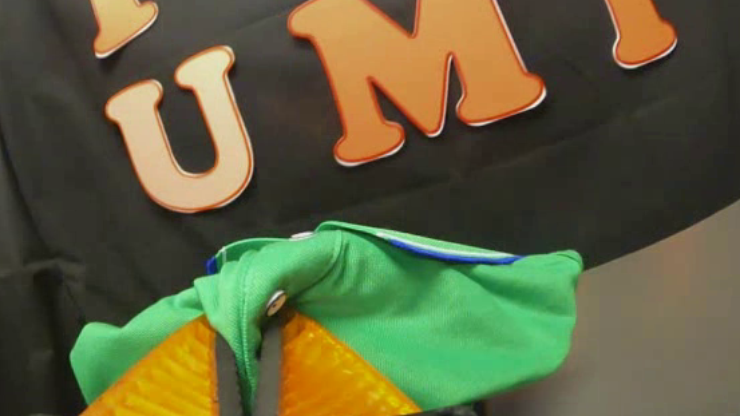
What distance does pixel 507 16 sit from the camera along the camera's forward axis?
2.185 ft

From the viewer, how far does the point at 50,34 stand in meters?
0.785

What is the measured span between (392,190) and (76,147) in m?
0.711

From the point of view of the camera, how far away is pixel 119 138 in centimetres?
82.1

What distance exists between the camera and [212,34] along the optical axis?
2.397ft

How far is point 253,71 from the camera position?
733mm

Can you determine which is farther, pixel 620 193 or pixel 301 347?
pixel 620 193

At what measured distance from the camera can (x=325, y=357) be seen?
4.63 inches

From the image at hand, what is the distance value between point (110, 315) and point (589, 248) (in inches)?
39.79

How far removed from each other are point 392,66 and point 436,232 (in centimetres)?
33.5

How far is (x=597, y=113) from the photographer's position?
2.278ft

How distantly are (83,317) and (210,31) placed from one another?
0.789 m

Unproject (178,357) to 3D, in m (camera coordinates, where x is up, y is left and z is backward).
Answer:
(-0.050, 0.048, -0.107)

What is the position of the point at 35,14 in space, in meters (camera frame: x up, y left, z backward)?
(0.555, 0.841, -0.774)

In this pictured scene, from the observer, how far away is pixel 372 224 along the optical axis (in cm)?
78.6

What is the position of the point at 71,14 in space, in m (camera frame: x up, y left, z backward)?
(0.525, 0.702, -0.773)

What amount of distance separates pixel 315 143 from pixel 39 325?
2.487 ft

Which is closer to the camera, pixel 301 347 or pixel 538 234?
pixel 301 347

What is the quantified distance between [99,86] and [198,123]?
289 mm

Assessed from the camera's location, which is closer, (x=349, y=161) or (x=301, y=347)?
(x=301, y=347)

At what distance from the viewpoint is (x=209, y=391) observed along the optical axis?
0.096 m
